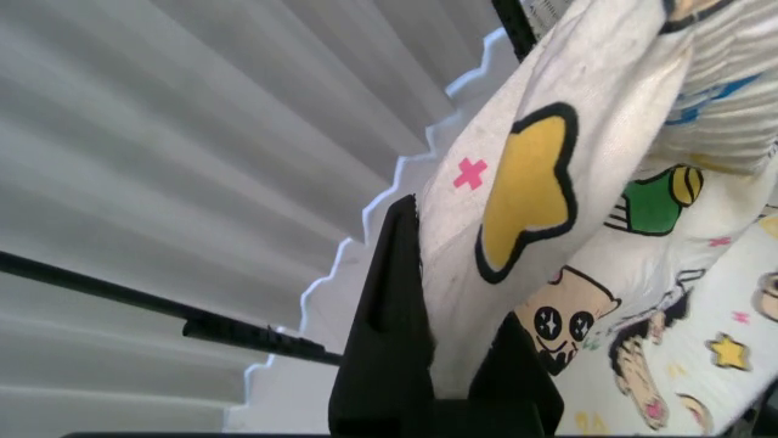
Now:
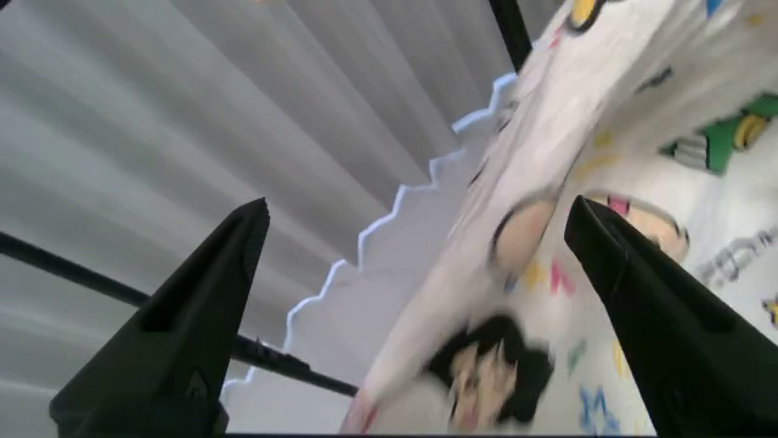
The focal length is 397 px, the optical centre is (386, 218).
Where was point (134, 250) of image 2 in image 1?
[140, 250]
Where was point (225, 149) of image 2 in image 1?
[217, 139]
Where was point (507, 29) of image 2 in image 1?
out of view
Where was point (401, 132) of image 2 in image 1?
[394, 102]
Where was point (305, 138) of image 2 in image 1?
[296, 119]
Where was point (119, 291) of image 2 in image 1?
[124, 295]
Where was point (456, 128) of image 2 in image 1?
[450, 92]
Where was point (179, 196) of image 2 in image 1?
[177, 192]
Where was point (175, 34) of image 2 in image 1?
[149, 26]
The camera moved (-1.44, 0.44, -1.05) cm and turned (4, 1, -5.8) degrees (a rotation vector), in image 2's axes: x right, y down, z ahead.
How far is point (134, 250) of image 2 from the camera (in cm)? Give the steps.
Match in image 1: (140, 250)
Lens distortion: small
Without the rotation = (140, 250) rotated by (-4, -1, 5.8) degrees = (125, 253)
Disparity in x = 125 − 134 = -9 px, too small to triangulate
Depth by eye ≈ 110.0 cm
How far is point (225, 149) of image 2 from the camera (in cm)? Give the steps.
Match in image 1: (217, 139)
Lens distortion: small
Without the rotation = (217, 139) rotated by (-4, -1, 5.8) degrees = (218, 150)
Disparity in x = 218 − 225 = -7 px, too small to triangulate
Depth by eye ≈ 111.4 cm
